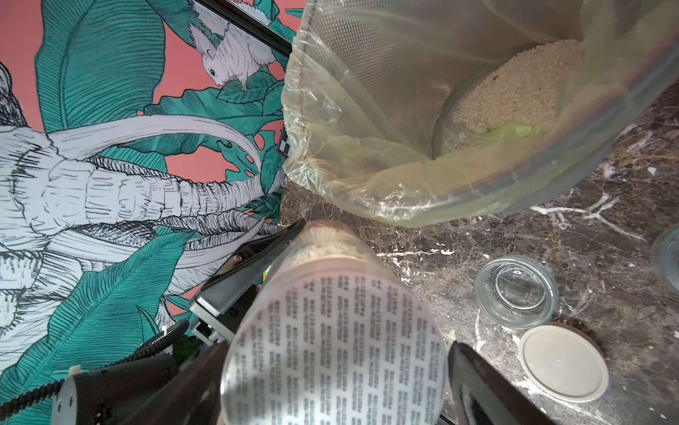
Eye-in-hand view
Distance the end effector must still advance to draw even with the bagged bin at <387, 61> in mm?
276 millimeters.
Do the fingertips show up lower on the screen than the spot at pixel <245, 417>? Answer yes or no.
No.
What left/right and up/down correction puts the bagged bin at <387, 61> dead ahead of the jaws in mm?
60 millimeters right and 118 millimeters up.
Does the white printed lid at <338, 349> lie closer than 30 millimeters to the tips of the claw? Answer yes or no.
Yes.
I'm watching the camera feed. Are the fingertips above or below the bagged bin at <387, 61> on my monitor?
Below.
